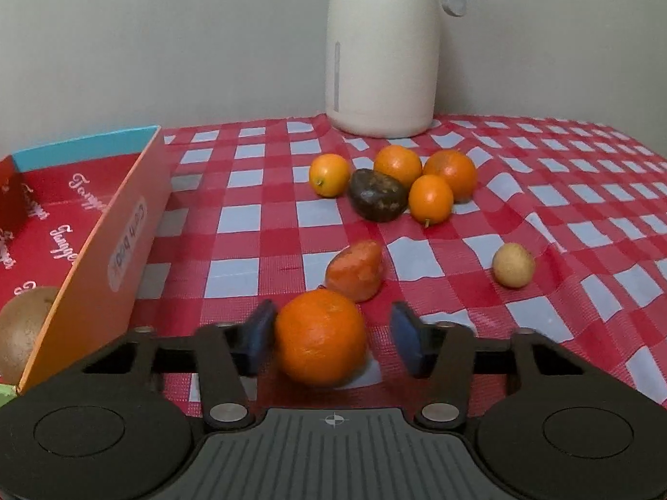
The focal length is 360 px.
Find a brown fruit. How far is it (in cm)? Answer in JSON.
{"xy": [355, 272], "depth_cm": 17.4}
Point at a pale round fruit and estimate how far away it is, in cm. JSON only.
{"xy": [513, 261], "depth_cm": 17.8}
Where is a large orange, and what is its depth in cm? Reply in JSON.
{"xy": [395, 161], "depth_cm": 26.5}
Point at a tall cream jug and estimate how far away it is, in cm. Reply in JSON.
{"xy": [384, 17], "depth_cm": 31.1}
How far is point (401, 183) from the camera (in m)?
0.253
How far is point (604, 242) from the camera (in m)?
0.221
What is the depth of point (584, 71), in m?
0.498
